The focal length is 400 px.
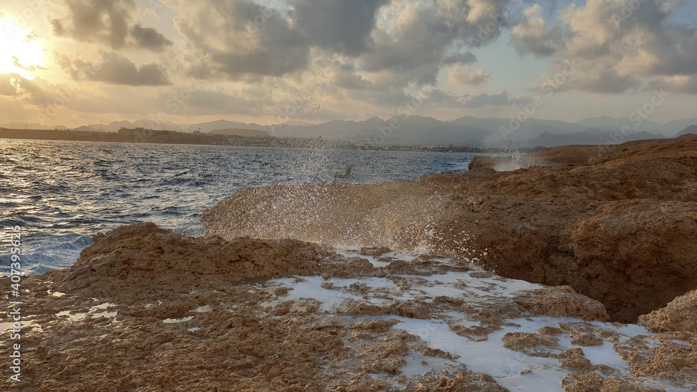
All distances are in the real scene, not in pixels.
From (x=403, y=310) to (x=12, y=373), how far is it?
3.36 meters

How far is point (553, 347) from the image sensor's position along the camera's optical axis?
11.8 feet

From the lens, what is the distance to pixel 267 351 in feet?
11.3

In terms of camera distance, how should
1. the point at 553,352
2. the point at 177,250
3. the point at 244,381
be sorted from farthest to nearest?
the point at 177,250, the point at 553,352, the point at 244,381

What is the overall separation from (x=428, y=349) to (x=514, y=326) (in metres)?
1.12

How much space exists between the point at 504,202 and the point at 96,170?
3405 cm

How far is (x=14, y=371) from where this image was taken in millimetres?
3037

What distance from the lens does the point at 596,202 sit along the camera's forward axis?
791cm

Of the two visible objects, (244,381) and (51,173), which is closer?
(244,381)

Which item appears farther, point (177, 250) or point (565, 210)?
point (565, 210)

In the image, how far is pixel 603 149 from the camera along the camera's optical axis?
32.5 m

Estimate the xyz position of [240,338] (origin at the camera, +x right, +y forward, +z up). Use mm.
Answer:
(-966, 3604, -1273)

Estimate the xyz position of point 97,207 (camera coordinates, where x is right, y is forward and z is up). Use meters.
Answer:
(-10.01, 16.16, -0.45)

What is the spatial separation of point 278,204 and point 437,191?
5488mm

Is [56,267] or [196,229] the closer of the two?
[56,267]

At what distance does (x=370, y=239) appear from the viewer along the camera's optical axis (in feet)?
30.1

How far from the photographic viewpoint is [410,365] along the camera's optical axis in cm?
323

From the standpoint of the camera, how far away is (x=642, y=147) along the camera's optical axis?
14.7 m

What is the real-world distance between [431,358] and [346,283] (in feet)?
6.95

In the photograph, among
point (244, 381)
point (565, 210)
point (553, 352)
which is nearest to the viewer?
point (244, 381)

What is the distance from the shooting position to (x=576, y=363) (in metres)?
3.25

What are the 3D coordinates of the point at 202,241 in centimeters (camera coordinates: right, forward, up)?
(-226, 627, -70)

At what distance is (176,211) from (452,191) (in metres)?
10.8
